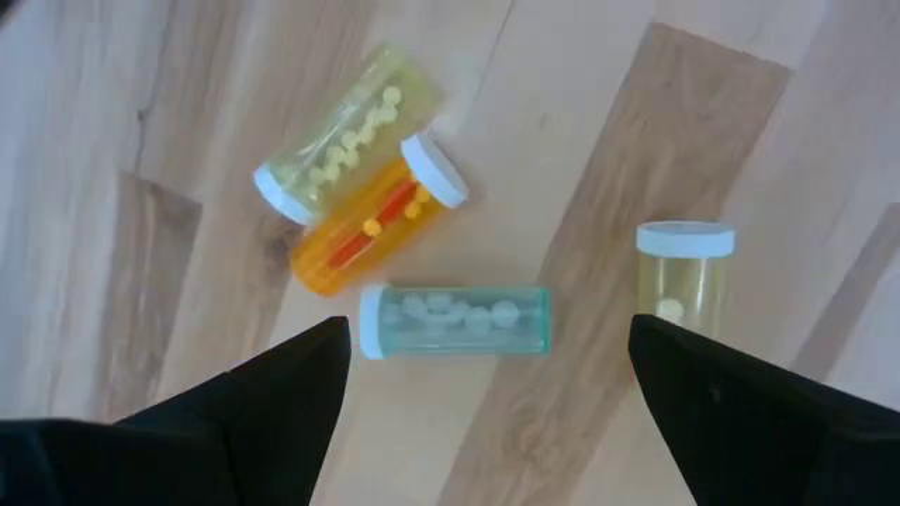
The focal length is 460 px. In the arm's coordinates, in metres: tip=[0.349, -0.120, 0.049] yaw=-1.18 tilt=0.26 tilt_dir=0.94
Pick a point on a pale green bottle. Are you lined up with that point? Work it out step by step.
Pale green bottle: pixel (456, 322)
Where the gripper would land: (503, 292)
Offset right in the picture ≈ -0.016 m
Offset up in the picture ≈ -0.010 m
Picture right, in the arm's axes = (cos(yaw), sin(yaw)) = (cos(-1.18), sin(-1.18)) = (0.381, -0.925)
Picture up, in the arm's axes = (-sin(yaw), cos(yaw)) = (0.925, 0.381)
Move = offset right * picture right + offset up * picture up = -0.016 * (0.381, -0.925) + (-0.010) * (0.925, 0.381) = (-0.015, 0.011) m
Target = tip + move = (0.349, -0.120) + (-0.015, 0.011) = (0.334, -0.109) m
Length of the move = sqrt((-0.015)^2 + 0.011^2) = 0.019 m
Lined up (within 0.02 m)? 0.019 < 0.02, so yes
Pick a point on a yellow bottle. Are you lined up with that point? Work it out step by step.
Yellow bottle: pixel (342, 137)
Where the gripper would land: (503, 292)
Offset right in the picture ≈ -0.056 m
Offset up in the picture ≈ 0.055 m
Picture right, in the arm's axes = (cos(yaw), sin(yaw)) = (cos(-1.18), sin(-1.18)) = (0.381, -0.925)
Picture up, in the arm's axes = (-sin(yaw), cos(yaw)) = (0.925, 0.381)
Move = offset right * picture right + offset up * picture up = -0.056 * (0.381, -0.925) + 0.055 * (0.925, 0.381) = (0.030, 0.073) m
Target = tip + move = (0.349, -0.120) + (0.030, 0.073) = (0.379, -0.047) m
Length of the move = sqrt(0.030^2 + 0.073^2) = 0.079 m
Lined up (within 0.02 m)? 0.079 >= 0.02, so no
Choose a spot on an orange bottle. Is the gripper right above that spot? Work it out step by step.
Orange bottle: pixel (376, 229)
Where the gripper would land: (503, 292)
Offset right in the picture ≈ -0.044 m
Offset up in the picture ≈ 0.022 m
Picture right, in the arm's axes = (cos(yaw), sin(yaw)) = (cos(-1.18), sin(-1.18)) = (0.381, -0.925)
Picture up, in the arm's axes = (-sin(yaw), cos(yaw)) = (0.925, 0.381)
Move = offset right * picture right + offset up * picture up = -0.044 * (0.381, -0.925) + 0.022 * (0.925, 0.381) = (0.004, 0.049) m
Target = tip + move = (0.349, -0.120) + (0.004, 0.049) = (0.353, -0.071) m
Length of the move = sqrt(0.004^2 + 0.049^2) = 0.049 m
Lined up (within 0.02 m)? 0.049 >= 0.02, so no
